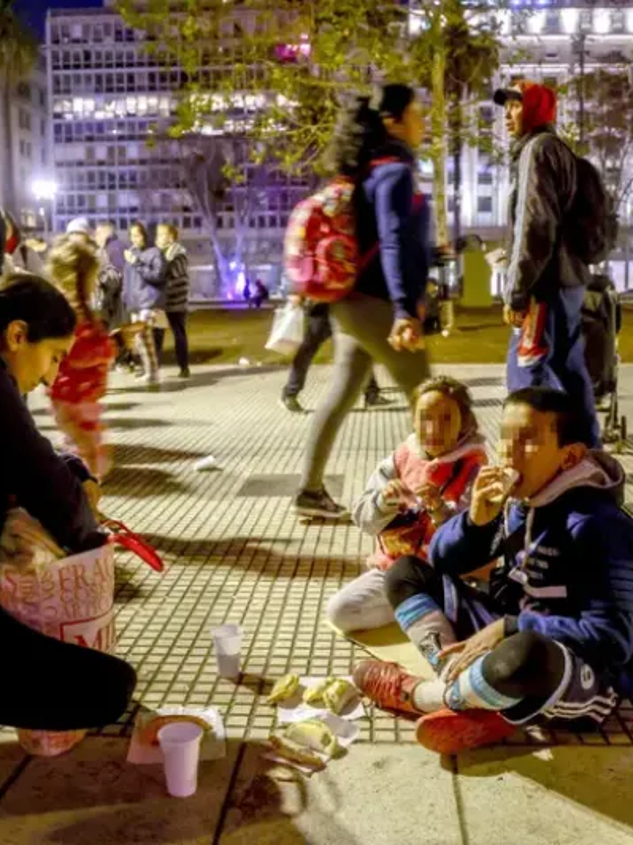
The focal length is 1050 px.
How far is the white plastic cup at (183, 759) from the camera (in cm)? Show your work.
Edge pixels: (180, 720), (180, 798)
Real span ≈ 19.4 cm
Span in pixels = 798 - 720 = 78 px
Depth = focal length * real span / span in pixels = 1050 * 19.4 / 78 = 261.2 cm
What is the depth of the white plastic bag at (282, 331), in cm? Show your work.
Edge pixels: (296, 301), (280, 354)
Real span ≈ 32.9 cm
Span in pixels = sqrt((296 - 280)^2 + (354 - 301)^2) = 55 px
Depth = focal length * real span / span in pixels = 1050 * 32.9 / 55 = 628.1 cm
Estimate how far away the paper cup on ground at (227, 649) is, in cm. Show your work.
Edge pixels: (225, 623), (234, 680)
Real span ≈ 18.6 cm
Span in pixels = sqrt((234 - 225)^2 + (680 - 623)^2) = 58 px
Depth = focal length * real span / span in pixels = 1050 * 18.6 / 58 = 336.7 cm
